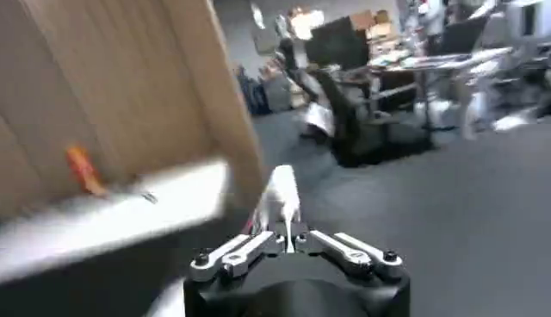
Please tell me the depth of the T-shirt at (280,195) as seen from the camera.
approx. 0.8 feet
How far would I have to move to get from the point at (109,192) to the T-shirt at (280,195) in a straight line?
approx. 3.8 feet
The point at (492,94) vs the point at (313,208): how much deeper into the scene is the first?
approx. 7.8 feet
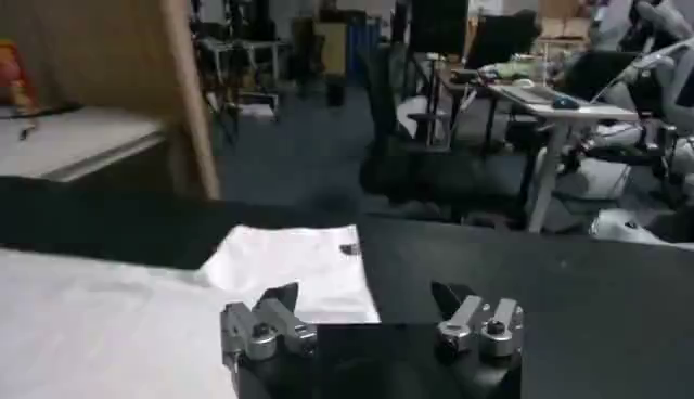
Please tell me the depth of the point at (346,257) as seen from the camera.
approx. 1.5 feet
How far would I have to move to get from the point at (346,257) to the shirt at (131,325) in a straight line?
approx. 0.8 feet
The point at (656,227) vs the point at (297,222): how much deeper into the scene is the first?
approx. 3.8 feet
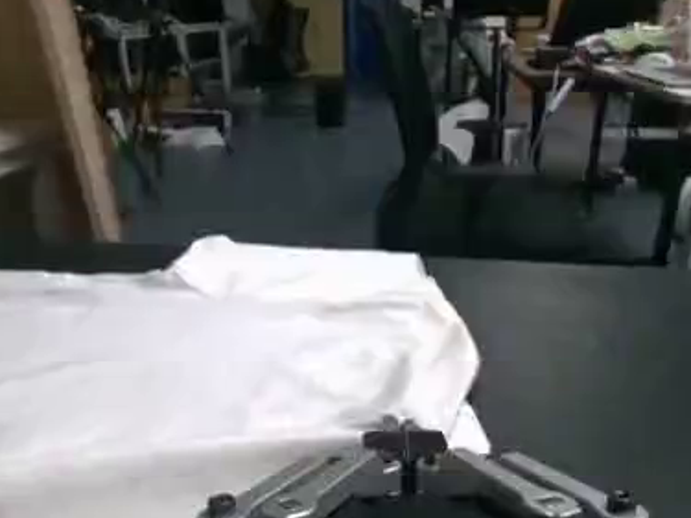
Please tell me the depth of the T-shirt at (113,376) as seen from the camera.
approx. 1.2 feet
How far would I have to move to get from the point at (229,306) to the T-shirt at (113,376) in a straight line?
approx. 0.3 feet
The point at (603,50) vs the point at (408,67): how much deeper into the scene is the first?
approx. 1.5 feet
